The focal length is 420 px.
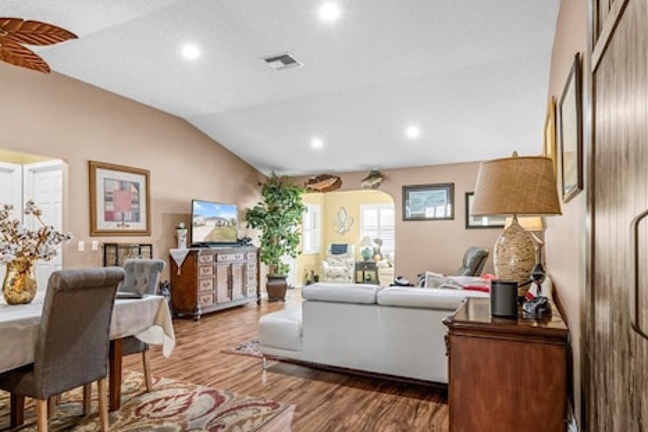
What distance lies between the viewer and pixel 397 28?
397 centimetres

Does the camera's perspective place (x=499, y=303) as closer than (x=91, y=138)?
Yes

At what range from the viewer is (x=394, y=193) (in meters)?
7.89

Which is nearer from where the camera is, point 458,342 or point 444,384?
point 458,342

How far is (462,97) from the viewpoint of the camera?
5.36 meters

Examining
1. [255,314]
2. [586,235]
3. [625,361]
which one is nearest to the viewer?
[625,361]

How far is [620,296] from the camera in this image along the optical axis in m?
1.15

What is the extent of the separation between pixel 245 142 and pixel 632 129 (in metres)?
6.51

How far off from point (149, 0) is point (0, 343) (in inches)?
109

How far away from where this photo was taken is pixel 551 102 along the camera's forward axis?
3687 mm

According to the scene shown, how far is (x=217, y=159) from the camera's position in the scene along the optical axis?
23.9ft

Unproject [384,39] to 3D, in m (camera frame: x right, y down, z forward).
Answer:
(0.56, -1.65, 4.17)

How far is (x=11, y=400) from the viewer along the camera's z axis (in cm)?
242

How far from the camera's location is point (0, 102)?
4285 millimetres

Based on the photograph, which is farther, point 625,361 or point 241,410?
point 241,410

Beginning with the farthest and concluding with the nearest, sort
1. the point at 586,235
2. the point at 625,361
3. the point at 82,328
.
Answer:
the point at 82,328 → the point at 586,235 → the point at 625,361

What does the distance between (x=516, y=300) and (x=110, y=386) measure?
2.49 metres

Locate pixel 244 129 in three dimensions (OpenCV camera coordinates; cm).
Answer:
(-126, -133, 672)

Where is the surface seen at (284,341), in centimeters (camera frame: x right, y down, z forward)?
(-34, 105, 346)

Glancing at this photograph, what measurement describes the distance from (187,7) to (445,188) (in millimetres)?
5140

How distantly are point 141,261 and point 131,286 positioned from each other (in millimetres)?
215

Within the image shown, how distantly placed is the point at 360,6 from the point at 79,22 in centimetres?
237

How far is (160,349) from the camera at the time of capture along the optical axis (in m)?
4.29
